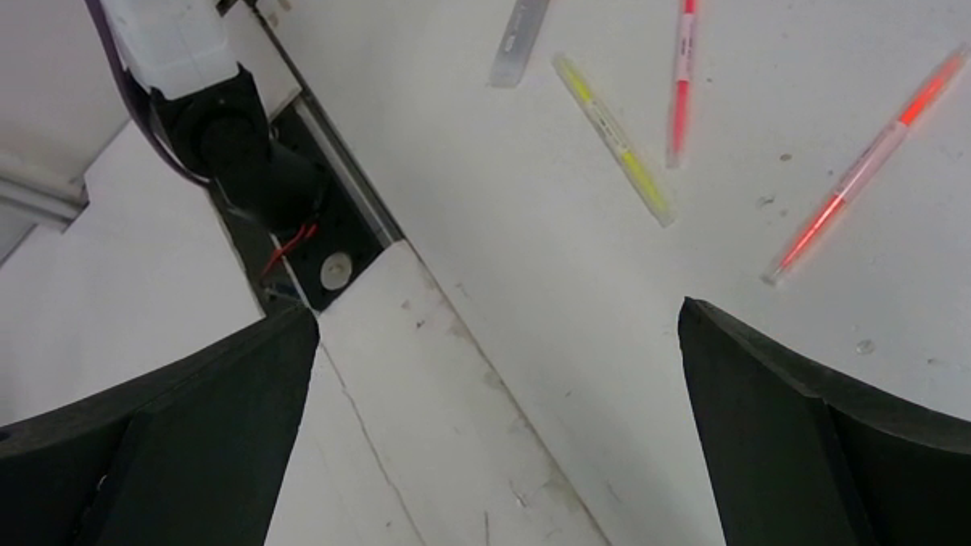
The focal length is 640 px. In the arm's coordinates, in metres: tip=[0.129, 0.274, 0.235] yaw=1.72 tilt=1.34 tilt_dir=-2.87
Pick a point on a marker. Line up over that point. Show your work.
Marker: at (881, 148)
Spot straight below the gripper: (707, 431)
Error right in the picture ≈ 0.107 m
Error up in the picture ≈ 0.128 m
Picture right, in the arm's axes = (cos(yaw), sin(yaw)) = (cos(1.72), sin(1.72)) = (-0.149, 0.989)
Picture up, in the arm's axes = (-sin(yaw), cos(yaw)) = (-0.989, -0.149)
Move = error right × picture right + error up × picture up = 0.107 × (-0.149, 0.989) + 0.128 × (-0.989, -0.149) = (-0.143, 0.087) m
Target = tip + move = (0.129, 0.274) + (-0.143, 0.087) = (-0.014, 0.361) m
Distance to move = √((-0.143)² + 0.087²) = 0.167 m
Lined up already (within 0.02 m)? 0.167 ≥ 0.02, so no
